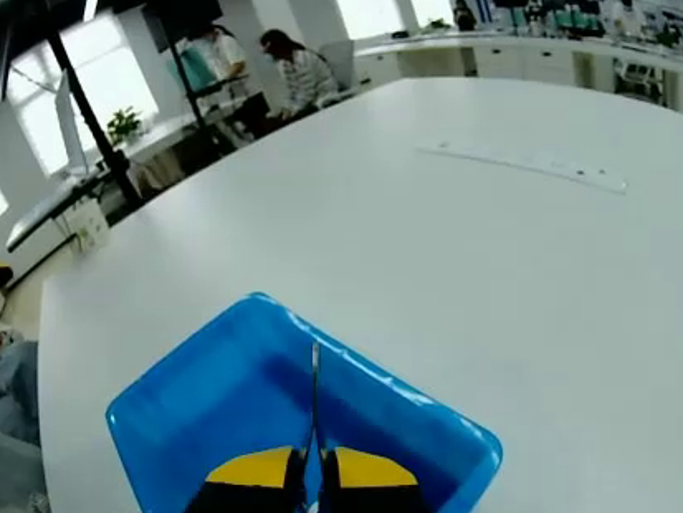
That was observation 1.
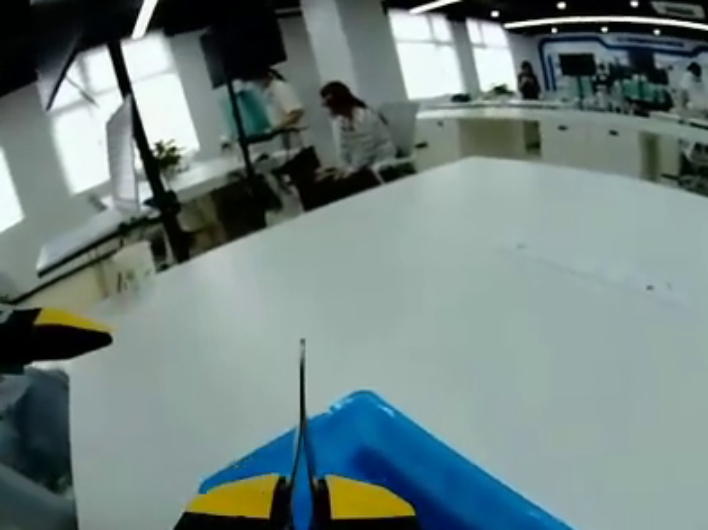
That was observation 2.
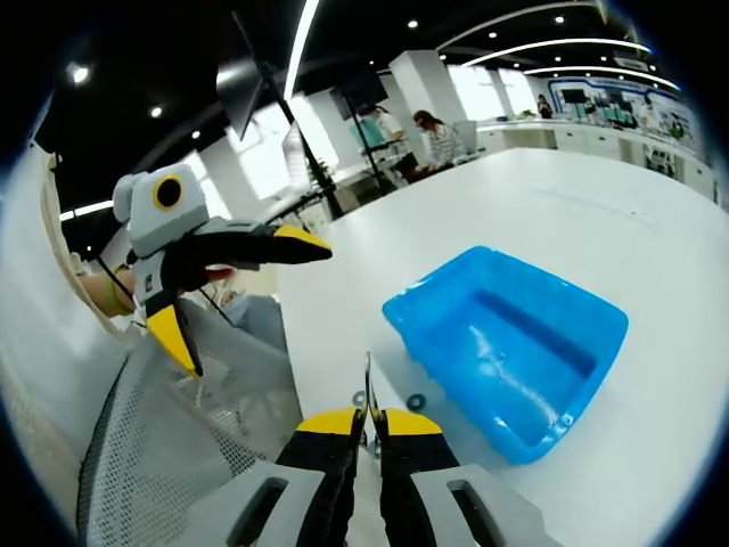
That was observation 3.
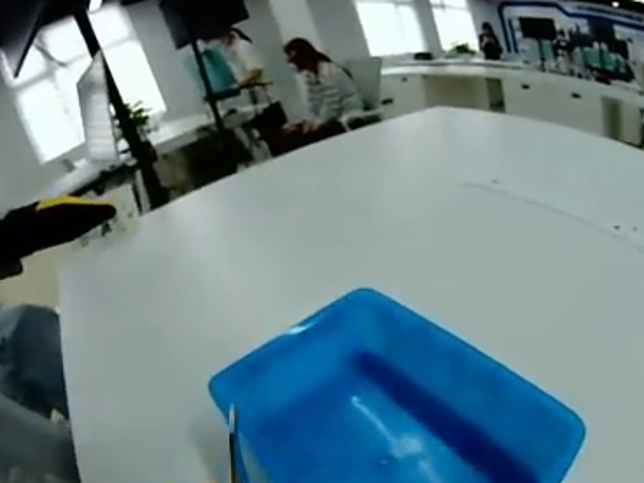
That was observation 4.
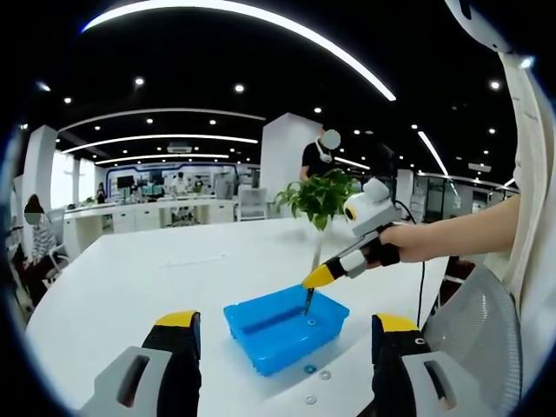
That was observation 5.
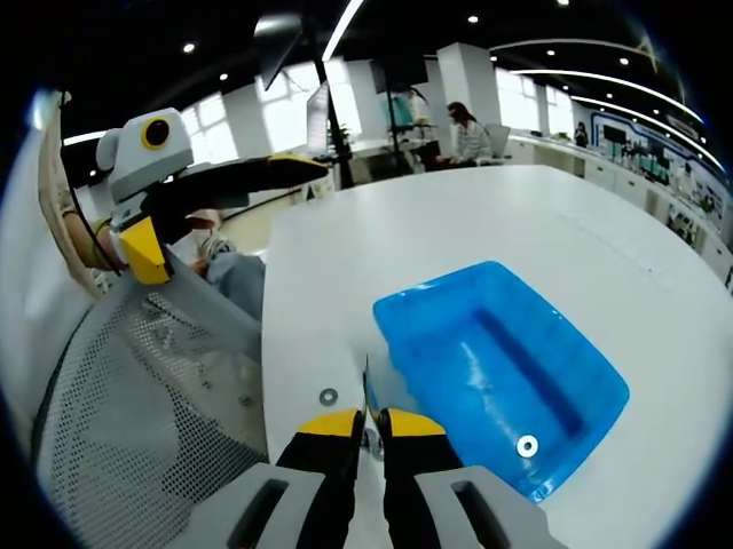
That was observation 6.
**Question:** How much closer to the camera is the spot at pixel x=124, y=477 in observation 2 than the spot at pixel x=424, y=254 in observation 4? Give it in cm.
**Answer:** 13.5 cm

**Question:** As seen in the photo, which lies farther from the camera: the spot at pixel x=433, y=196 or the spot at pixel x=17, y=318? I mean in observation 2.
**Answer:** The spot at pixel x=433, y=196

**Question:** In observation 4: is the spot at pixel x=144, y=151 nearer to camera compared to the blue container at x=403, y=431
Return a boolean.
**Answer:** False

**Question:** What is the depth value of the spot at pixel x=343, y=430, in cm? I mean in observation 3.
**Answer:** Approx. 7.9 cm

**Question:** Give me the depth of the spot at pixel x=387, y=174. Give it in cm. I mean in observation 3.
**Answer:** Approx. 221.6 cm

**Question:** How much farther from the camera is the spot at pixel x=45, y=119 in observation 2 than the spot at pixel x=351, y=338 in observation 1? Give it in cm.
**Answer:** 254.7 cm

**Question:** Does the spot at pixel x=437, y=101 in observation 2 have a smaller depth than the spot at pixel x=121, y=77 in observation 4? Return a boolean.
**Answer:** False

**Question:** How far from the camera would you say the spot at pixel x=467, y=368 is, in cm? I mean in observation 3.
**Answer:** Approx. 17.8 cm

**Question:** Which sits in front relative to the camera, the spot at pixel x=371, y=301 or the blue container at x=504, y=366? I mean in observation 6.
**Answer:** The blue container at x=504, y=366

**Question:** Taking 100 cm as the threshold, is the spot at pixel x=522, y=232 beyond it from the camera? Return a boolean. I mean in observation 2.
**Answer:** False

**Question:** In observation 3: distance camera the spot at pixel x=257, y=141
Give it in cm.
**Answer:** Approx. 318.2 cm

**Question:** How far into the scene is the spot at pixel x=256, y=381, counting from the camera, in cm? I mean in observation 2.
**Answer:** Approx. 33.5 cm

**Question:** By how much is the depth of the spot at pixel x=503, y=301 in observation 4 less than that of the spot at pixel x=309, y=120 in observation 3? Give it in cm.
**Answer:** 303.1 cm

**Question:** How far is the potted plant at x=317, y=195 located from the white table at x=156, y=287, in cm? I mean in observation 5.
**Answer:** Approx. 64.3 cm

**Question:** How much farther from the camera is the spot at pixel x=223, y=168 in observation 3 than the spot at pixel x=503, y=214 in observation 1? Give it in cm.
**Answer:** 286.1 cm

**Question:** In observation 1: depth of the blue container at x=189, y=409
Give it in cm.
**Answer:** Approx. 18.5 cm

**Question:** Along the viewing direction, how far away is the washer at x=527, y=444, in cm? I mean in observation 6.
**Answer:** Approx. 11.5 cm

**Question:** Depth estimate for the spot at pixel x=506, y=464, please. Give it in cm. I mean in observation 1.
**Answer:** Approx. 13.6 cm

